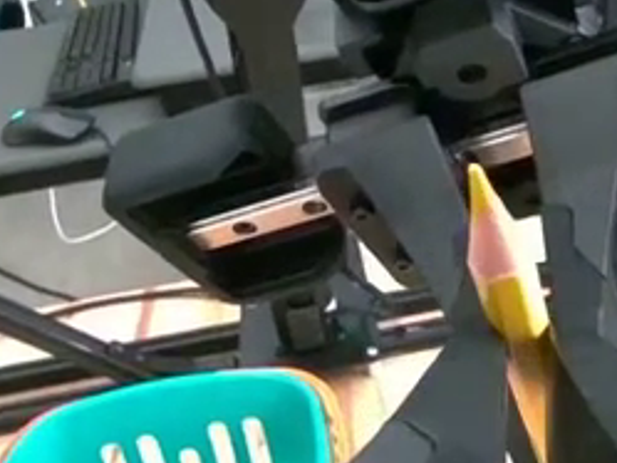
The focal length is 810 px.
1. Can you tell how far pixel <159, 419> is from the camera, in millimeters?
About 629 millimeters from the camera.
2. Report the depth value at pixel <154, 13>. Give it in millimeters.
I'd estimate 1296 millimeters.
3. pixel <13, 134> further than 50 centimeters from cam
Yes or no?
Yes
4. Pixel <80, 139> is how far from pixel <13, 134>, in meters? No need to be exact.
~0.09 meters
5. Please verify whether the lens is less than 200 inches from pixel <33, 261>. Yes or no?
Yes
